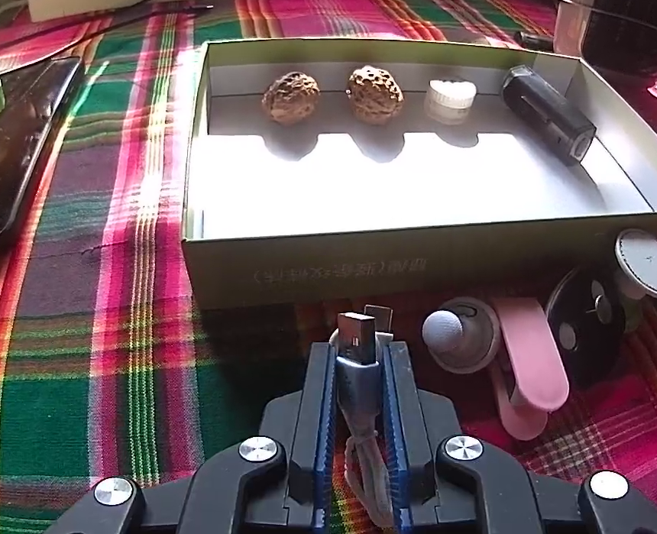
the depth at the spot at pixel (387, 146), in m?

0.230 metres.

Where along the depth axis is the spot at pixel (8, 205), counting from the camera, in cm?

17.7 centimetres.

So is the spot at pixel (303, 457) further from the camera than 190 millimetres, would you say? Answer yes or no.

No.

